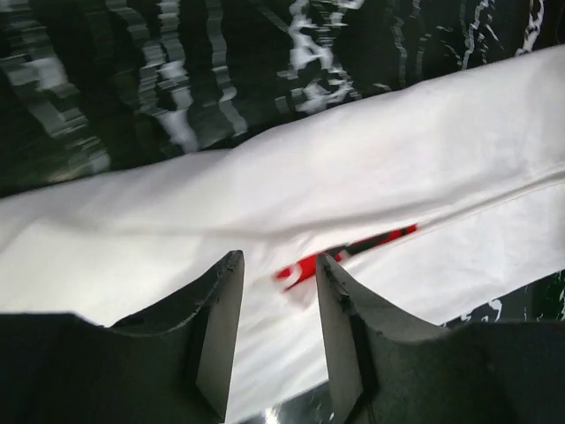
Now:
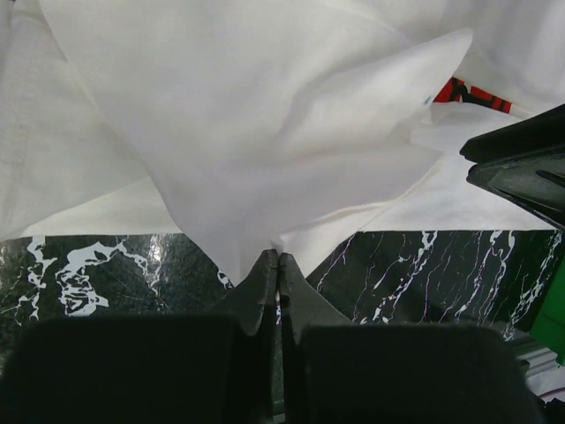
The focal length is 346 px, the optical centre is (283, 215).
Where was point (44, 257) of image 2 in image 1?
out of view
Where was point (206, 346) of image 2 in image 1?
on the gripper
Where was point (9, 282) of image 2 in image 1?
out of view
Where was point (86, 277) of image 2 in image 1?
out of view
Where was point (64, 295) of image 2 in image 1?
out of view
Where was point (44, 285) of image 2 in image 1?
out of view
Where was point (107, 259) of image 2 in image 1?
out of view
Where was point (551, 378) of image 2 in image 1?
out of view
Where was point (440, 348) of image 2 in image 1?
on the gripper
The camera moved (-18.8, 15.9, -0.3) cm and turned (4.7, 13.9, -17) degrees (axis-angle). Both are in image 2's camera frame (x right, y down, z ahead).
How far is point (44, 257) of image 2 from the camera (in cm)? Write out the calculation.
In image 1: out of view, so can't triangulate
Depth by eye ≈ 18.1 cm
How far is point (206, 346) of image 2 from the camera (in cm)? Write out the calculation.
In image 1: it moves with the camera, so can't triangulate
Depth by eye ≈ 3.2 cm
